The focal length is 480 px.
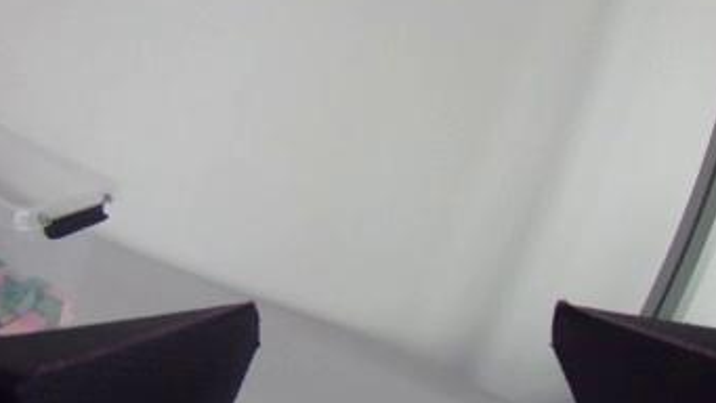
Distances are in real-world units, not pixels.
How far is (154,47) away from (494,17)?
0.565 metres

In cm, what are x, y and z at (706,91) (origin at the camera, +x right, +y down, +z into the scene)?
(72.0, -23.1, 78.4)

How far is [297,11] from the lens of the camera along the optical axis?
711 mm

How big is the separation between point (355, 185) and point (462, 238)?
0.671 feet

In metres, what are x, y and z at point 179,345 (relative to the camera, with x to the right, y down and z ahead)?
(-0.029, 0.023, 0.071)

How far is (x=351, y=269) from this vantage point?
798mm

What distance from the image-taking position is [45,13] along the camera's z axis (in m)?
0.673

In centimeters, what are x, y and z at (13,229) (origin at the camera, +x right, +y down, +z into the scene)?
(-28.0, 2.4, 31.2)

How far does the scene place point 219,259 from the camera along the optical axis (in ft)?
2.556

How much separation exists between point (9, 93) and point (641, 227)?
4.074ft

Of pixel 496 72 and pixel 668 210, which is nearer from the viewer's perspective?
pixel 496 72

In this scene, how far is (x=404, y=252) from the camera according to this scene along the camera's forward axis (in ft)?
2.620

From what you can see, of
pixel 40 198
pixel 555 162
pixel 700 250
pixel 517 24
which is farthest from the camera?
pixel 555 162

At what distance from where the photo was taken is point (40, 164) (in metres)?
0.471

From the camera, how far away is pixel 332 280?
79.9 cm

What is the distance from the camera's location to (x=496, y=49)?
0.744 metres

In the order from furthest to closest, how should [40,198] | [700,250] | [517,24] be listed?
[517,24], [700,250], [40,198]

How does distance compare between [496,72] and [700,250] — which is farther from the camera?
[496,72]

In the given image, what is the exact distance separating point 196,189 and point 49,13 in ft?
1.419

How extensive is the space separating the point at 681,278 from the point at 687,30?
53.6 cm

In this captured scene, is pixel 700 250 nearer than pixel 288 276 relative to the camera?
Yes

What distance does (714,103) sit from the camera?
790 millimetres

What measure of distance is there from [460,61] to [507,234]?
30.8cm
